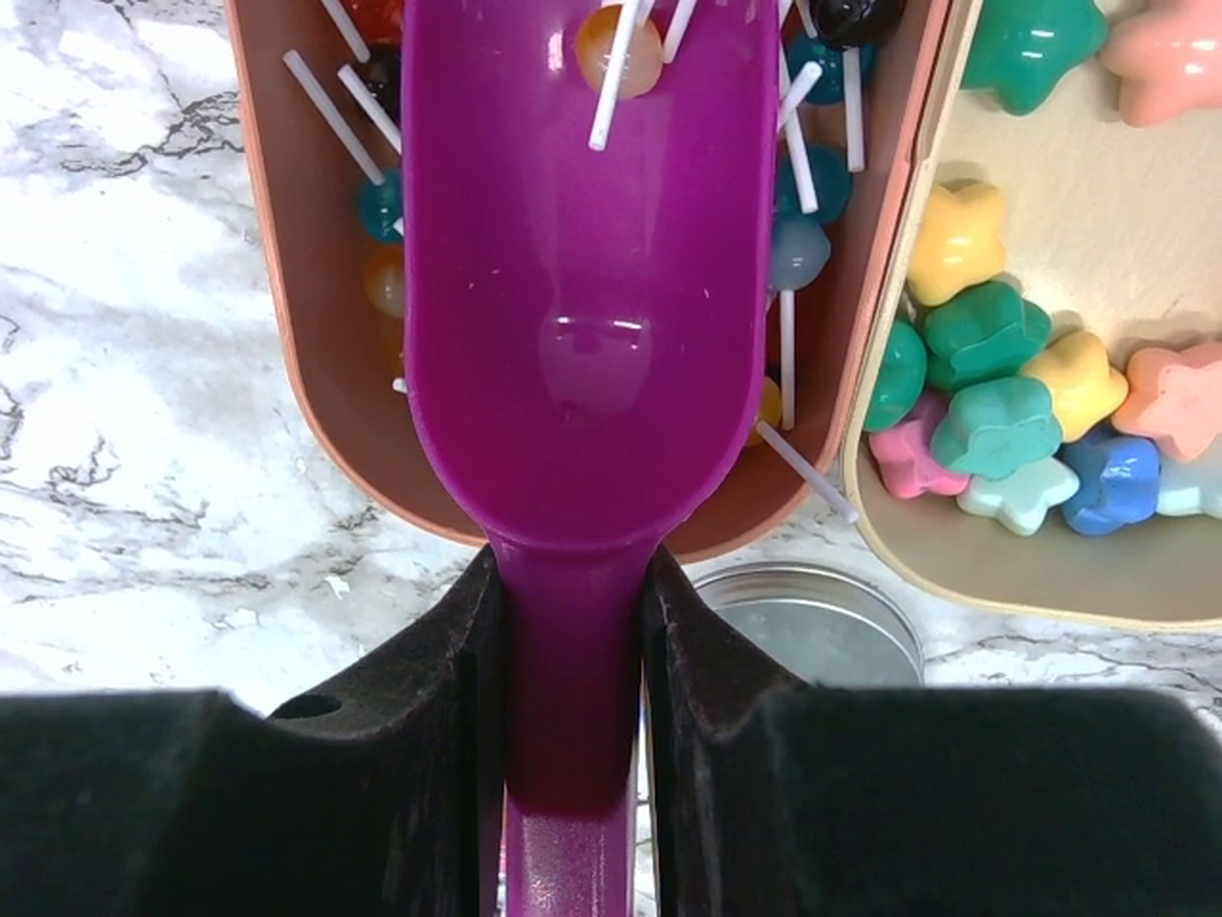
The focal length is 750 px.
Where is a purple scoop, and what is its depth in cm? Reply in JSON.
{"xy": [573, 287], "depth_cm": 13.9}
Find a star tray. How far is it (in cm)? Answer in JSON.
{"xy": [1070, 597], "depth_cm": 14.9}
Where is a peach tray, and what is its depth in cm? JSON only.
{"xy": [306, 344], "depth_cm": 13.7}
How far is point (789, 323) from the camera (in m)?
0.143
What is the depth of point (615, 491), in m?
0.126
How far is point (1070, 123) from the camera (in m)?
0.133
